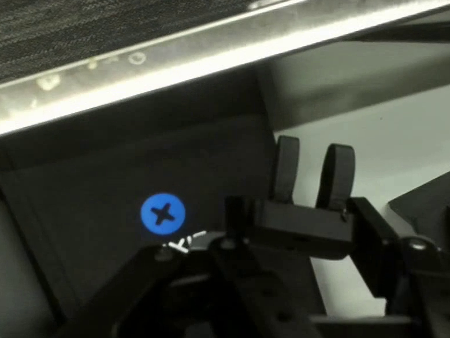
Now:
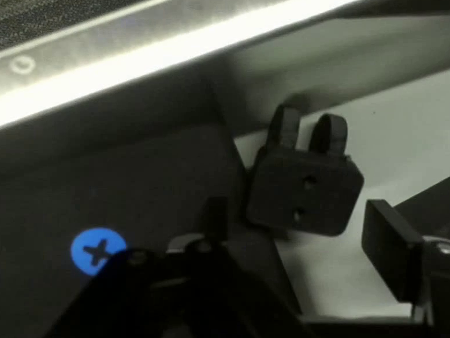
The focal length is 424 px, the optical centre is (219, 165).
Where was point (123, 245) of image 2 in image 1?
[183, 209]
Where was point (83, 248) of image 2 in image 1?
[151, 209]
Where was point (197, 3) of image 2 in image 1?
[262, 21]
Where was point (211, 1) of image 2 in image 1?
[272, 21]
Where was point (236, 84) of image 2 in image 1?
[272, 89]
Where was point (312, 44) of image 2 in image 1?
[334, 61]
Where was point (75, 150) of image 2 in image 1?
[151, 130]
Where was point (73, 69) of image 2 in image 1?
[172, 63]
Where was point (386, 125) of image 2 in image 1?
[390, 129]
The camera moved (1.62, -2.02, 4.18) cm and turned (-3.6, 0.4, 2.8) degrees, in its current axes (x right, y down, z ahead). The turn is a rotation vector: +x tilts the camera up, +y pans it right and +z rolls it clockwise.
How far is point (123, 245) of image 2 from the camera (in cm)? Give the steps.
Same point in image 1: (183, 209)
Lens distortion: small
Without the rotation = (183, 209) rotated by (3.6, -0.4, -2.8) degrees = (182, 184)
Shift in y = 184 − 245 = -61 px
Pixels from centre = 184 − 165 = 19 px
Depth = (focal length × move down − pixels from centre × move ahead) ÷ shift = (424 × (-2.02) − 19 × 4.18) ÷ (-61) = (-856.48 − 79.42) ÷ (-61) = -935.9 ÷ (-61) = 15.3 cm
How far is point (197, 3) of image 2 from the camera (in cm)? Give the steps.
Same point in image 1: (262, 21)
Lens distortion: small
Without the rotation = (262, 21) rotated by (3.6, -0.4, -2.8) degrees = (252, -11)
Shift in x = 252 − 197 = 55 px
Pixels from centre = 252 − 219 = 33 px
Depth = (focal length × move right − pixels from centre × move ahead) ÷ shift = (424 × 1.62 − 33 × 4.18) ÷ 55 = (686.88 − 137.94) ÷ 55 = 548.94 ÷ 55 = 10.0 cm
